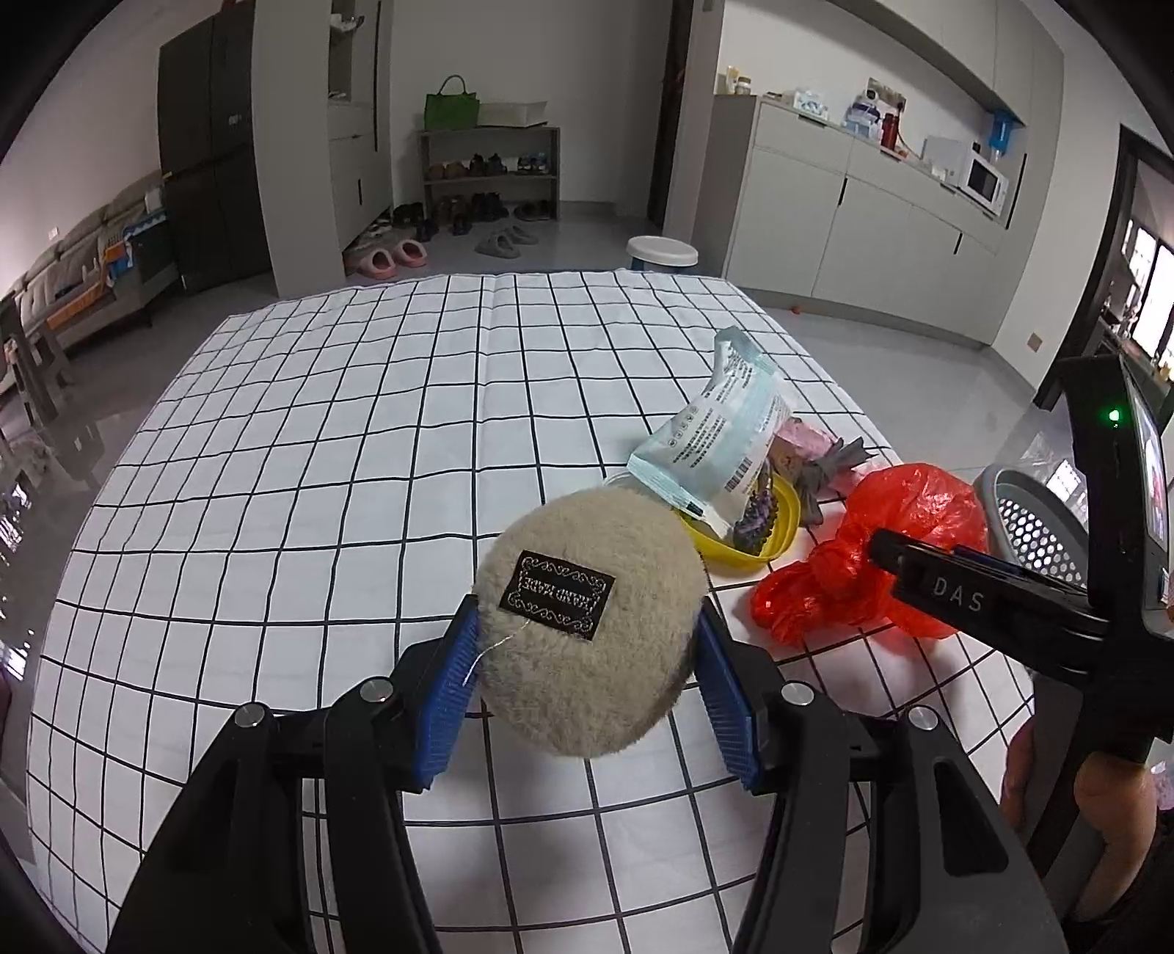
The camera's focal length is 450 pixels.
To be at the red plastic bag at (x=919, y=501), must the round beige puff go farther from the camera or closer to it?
farther
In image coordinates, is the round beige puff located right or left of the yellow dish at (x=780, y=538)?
left
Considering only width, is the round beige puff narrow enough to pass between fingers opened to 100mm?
yes
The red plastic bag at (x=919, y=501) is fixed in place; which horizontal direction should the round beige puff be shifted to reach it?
right
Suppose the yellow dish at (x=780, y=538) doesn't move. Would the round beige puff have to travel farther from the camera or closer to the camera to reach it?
farther
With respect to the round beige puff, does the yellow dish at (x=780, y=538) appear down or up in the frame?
up
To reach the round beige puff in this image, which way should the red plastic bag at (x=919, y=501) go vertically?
down
